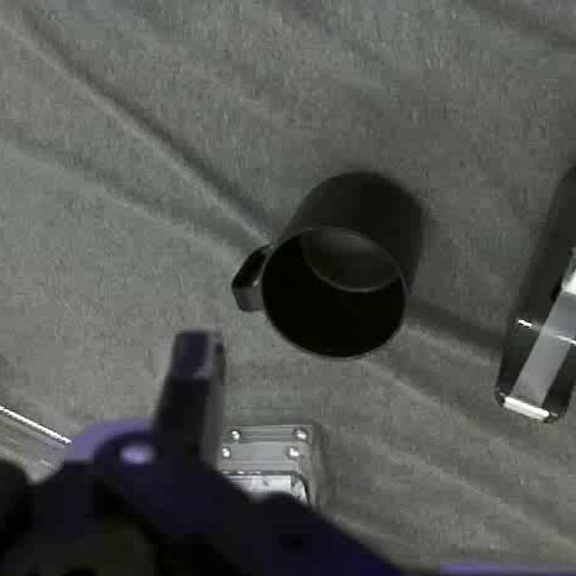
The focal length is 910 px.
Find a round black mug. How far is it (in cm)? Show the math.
Position in the image: (326, 277)
Opposite edges: (290, 340), (395, 184)
Size in pixels = sqrt((395 - 290)^2 + (340 - 184)^2) = 188 px
Physical size ≈ 11.8 cm
Depth = focal length * physical size / size in pixels = 910 * 11.8 / 188 = 57.1 cm
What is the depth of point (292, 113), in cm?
56.6
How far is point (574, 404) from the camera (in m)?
0.612
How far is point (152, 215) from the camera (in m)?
0.622
